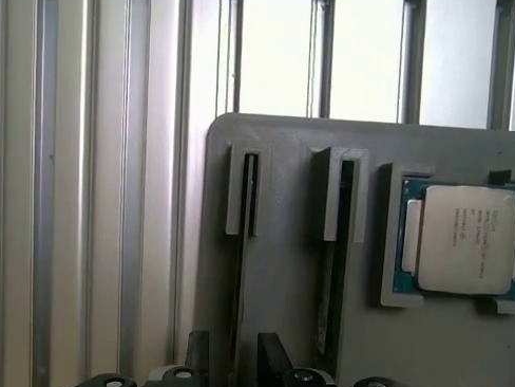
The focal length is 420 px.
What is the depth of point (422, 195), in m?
0.162
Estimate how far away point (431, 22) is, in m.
0.178
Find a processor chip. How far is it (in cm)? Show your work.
Pixel: (470, 223)
Edges: (463, 293), (473, 186)
Size in the image = sqrt((473 - 463)**2 + (293 - 186)**2) = 107 px
Actual size ~ 4.2 cm
Depth = focal length * actual size / size in the image = 420 * 4.2 / 107 = 16.5 cm
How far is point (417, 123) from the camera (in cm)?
18.0
